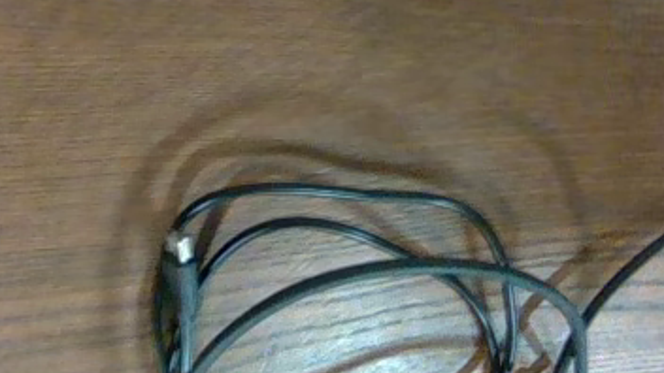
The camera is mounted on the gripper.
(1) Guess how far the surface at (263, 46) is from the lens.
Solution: 16.2 centimeters
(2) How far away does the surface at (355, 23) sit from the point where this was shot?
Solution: 17.1 centimeters
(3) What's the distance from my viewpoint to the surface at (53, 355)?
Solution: 15.9 centimeters
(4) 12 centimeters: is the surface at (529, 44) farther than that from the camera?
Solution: yes
